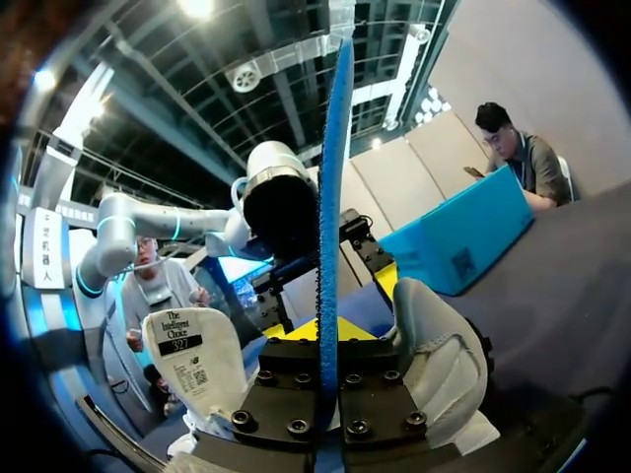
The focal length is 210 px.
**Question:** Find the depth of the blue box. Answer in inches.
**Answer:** 11.6 inches

